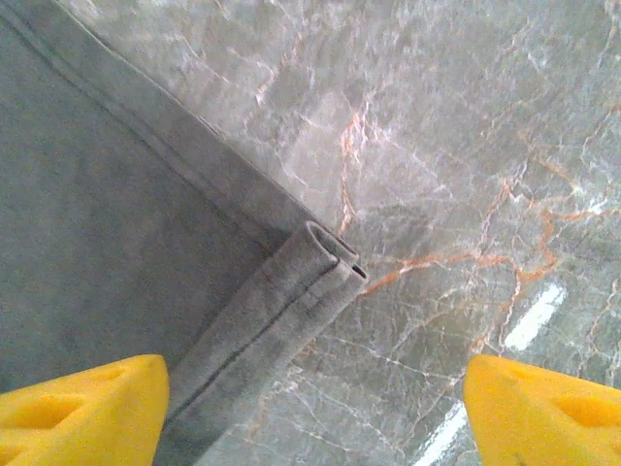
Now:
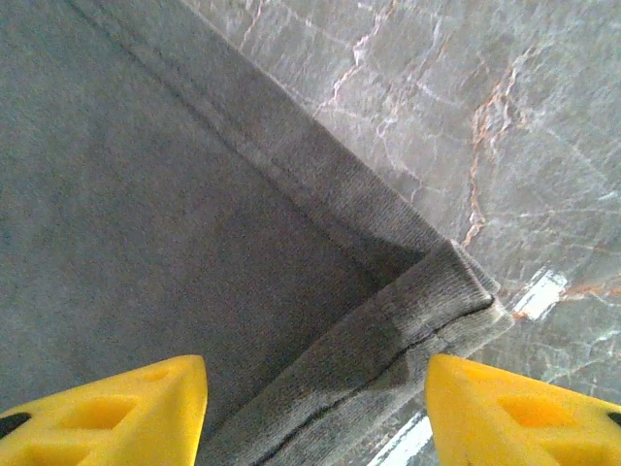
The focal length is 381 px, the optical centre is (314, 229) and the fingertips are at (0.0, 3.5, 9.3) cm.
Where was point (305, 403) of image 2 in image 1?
[221, 349]
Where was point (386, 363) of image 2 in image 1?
[275, 315]
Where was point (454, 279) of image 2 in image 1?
[306, 247]
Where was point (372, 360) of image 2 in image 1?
[264, 313]
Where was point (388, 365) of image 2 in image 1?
[277, 316]
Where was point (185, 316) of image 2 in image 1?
[142, 295]
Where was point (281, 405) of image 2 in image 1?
[205, 352]
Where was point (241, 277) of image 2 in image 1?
[180, 263]
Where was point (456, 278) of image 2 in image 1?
[307, 246]
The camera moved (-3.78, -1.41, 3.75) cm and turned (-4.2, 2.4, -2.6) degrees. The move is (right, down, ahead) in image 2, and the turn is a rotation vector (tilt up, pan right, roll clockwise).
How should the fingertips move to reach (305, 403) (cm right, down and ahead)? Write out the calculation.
Same point in image 1: (221, 349)
Lens distortion: small
With the camera's turn undone = (221, 349) rotated by (4.2, -2.4, 2.6) degrees = (201, 315)
Parallax in x = 201 - 305 = -104 px
Pixels from centre = 201 - 314 = -113 px
Depth = (focal length * move right - pixels from centre * move ahead) / parallax = (381 * (-3.78) - (-113) * 3.75) / (-104) = (-1440.18 - (-423.75)) / (-104) = -1016.43 / (-104) = 9.8 cm
Right of the camera = (x - centre x) * depth / focal length = (305 - 314) * 9.8 / 381 = -0.2 cm
Down from the camera = (y - centre y) * depth / focal length = (403 - 229) * 9.8 / 381 = 4.5 cm
Offset = (right, down, depth) - fingertips = (-0.2, 4.5, 9.8) - (0.0, 3.5, 9.3) = (-0.2, 1.0, 0.5) cm
Would closing now pinch that exact spot? maybe
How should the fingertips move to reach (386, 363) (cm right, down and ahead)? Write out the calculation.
Same point in image 1: (275, 315)
Lens distortion: small
With the camera's turn undone = (275, 315) rotated by (4.2, -2.4, 2.6) degrees = (256, 284)
Parallax in x = 256 - 386 = -130 px
Pixels from centre = 256 - 314 = -58 px
Depth = (focal length * move right - pixels from centre * move ahead) / parallax = (381 * (-3.78) - (-58) * 3.75) / (-130) = (-1440.18 - (-217.5)) / (-130) = -1222.68 / (-130) = 9.4 cm
Right of the camera = (x - centre x) * depth / focal length = (386 - 314) * 9.4 / 381 = 1.8 cm
Down from the camera = (y - centre y) * depth / focal length = (363 - 229) * 9.4 / 381 = 3.3 cm
Offset = (right, down, depth) - fingertips = (1.8, 3.3, 9.4) - (0.0, 3.5, 9.3) = (1.8, -0.2, 0.1) cm
Would closing now pinch that exact spot? yes
